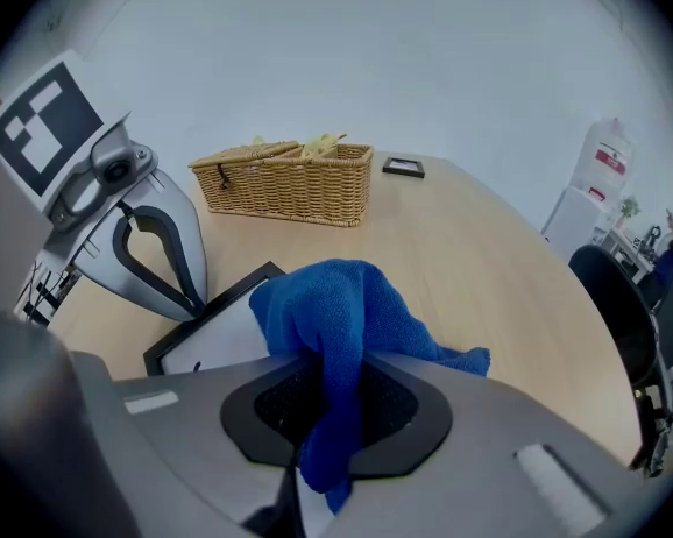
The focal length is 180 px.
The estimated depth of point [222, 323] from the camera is 13.2 centimeters.
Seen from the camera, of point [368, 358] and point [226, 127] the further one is point [226, 127].
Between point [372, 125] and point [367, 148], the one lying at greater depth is point [372, 125].
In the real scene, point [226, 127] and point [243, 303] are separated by 100.3 centimeters, point to point.
